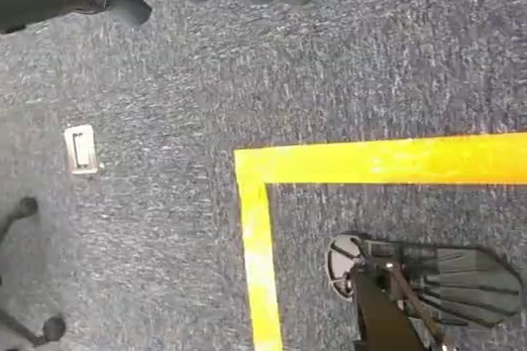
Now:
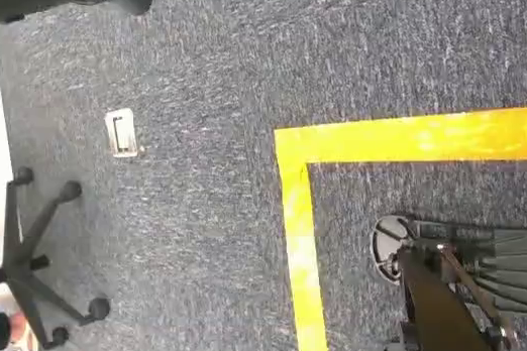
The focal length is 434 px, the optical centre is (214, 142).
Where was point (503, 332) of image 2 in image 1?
[444, 348]
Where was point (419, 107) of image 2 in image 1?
[370, 132]
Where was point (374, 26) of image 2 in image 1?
[329, 55]
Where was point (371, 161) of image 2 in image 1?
[326, 183]
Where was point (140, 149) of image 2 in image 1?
[100, 166]
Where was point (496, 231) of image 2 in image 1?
[438, 250]
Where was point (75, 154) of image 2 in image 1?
[31, 170]
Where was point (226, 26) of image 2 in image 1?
[188, 48]
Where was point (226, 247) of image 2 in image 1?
[186, 265]
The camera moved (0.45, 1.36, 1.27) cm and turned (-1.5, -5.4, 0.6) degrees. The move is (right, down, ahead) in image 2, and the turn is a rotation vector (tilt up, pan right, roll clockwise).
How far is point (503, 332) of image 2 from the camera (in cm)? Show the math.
In image 1: (444, 348)
Lens distortion: small
Without the rotation = (444, 348) rotated by (1.5, 5.4, -0.6) degrees = (498, 343)
Disparity in y = 343 - 332 = 11 px
Pixels from centre = 343 - 142 = 201 px
Depth = (focal length * move down - pixels from centre * move ahead) / disparity = (434 * 1.36 - 201 * 1.27) / 11 = (590.24 - 255.27) / 11 = 334.97 / 11 = 30.5 cm
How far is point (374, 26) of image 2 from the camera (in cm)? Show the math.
In image 1: (329, 55)
Lens distortion: small
Without the rotation = (329, 55) rotated by (1.5, 5.4, -0.6) degrees = (374, 39)
Disparity in y = 39 - 26 = 13 px
Pixels from centre = 39 - 142 = -103 px
Depth = (focal length * move down - pixels from centre * move ahead) / disparity = (434 * 1.36 - (-103) * 1.27) / 13 = (590.24 - (-130.81)) / 13 = 721.05 / 13 = 55.5 cm
